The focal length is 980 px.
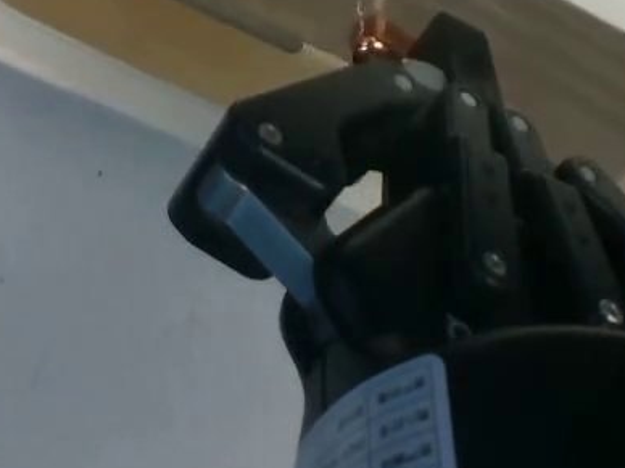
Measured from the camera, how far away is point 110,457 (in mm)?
627

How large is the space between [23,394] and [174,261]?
0.127m

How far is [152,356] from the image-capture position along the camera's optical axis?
0.597 metres

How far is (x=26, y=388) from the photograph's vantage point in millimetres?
594

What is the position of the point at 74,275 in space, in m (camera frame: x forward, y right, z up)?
(0.563, -0.136, -0.024)

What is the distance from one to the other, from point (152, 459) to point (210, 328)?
103 mm

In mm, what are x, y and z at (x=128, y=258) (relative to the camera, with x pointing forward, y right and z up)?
(562, -106, -14)

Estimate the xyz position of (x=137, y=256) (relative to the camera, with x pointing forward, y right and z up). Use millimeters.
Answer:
(563, -100, -13)

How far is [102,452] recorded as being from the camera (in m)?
0.625

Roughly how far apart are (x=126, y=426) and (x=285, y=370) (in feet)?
0.345

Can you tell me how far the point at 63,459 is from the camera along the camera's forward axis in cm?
62.3

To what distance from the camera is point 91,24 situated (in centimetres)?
35.8

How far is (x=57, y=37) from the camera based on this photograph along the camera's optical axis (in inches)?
14.10

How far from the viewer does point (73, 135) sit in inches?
20.58

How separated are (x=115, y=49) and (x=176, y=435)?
1.079ft

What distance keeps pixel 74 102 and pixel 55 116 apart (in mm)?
13

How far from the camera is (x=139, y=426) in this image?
620 mm

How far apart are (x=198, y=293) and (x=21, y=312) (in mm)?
101
